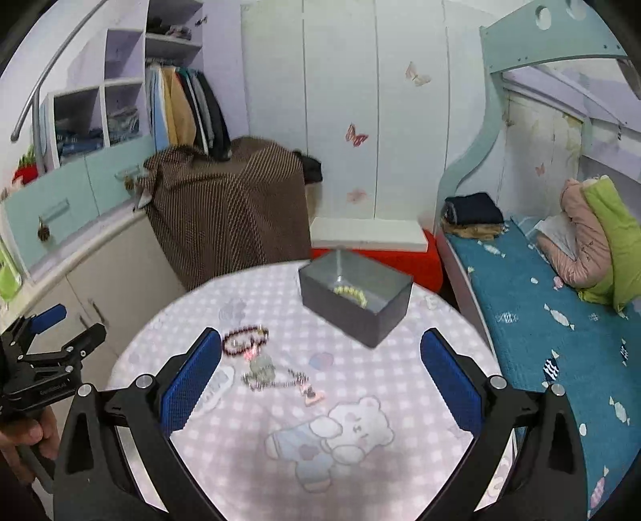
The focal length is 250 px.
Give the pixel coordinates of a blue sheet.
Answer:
(541, 321)

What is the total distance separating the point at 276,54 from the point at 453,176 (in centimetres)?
123.7

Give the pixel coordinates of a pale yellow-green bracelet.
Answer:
(351,295)

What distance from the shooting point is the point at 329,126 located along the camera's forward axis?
1231 millimetres

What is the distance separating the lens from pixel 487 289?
784 mm

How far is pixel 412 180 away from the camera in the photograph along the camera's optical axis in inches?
51.40

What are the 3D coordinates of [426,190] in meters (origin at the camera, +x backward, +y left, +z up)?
(-1.319, -0.623, 0.415)

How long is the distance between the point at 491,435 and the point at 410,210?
4.912 feet

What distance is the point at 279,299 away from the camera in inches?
16.34

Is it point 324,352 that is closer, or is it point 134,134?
point 324,352

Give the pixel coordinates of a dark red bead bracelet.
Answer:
(242,341)

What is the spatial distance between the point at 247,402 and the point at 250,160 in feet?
2.493

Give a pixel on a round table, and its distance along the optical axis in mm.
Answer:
(361, 461), 184 mm

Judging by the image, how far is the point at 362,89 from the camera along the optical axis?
1.085 m

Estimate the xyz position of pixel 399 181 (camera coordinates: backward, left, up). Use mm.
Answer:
(-1326, -457, 459)

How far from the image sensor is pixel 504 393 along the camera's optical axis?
5.4cm

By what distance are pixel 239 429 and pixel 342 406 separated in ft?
0.394

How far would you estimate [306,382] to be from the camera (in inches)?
10.85

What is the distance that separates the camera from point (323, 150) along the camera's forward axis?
1.312 metres

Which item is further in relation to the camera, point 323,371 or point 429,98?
point 429,98

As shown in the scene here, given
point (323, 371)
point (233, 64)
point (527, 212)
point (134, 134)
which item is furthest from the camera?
point (527, 212)
